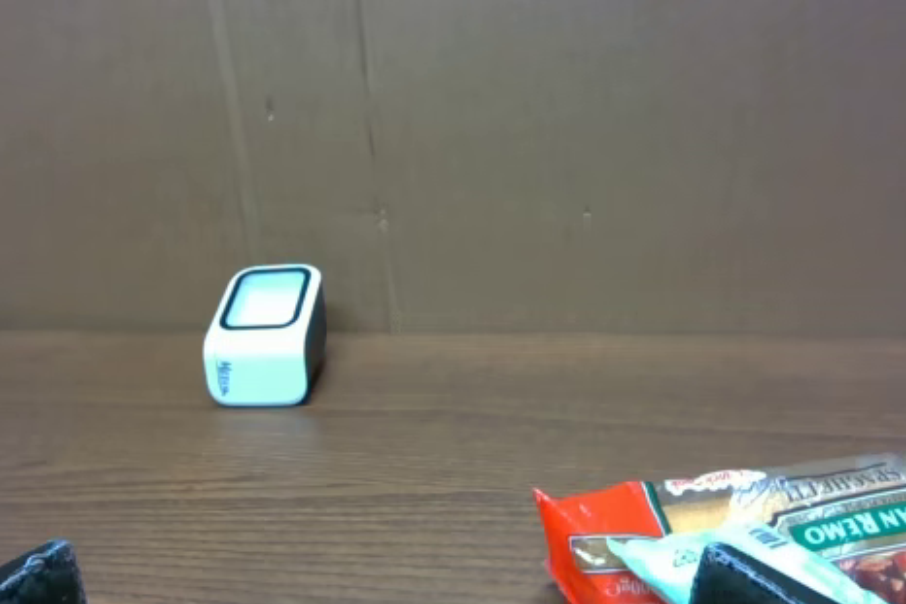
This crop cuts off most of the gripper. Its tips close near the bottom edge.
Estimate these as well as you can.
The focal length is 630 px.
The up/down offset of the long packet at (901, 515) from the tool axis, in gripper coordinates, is 12.0 centimetres down.
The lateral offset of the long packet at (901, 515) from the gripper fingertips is 23.8 centimetres right.
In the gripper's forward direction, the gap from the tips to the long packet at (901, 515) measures 16.0 centimetres.
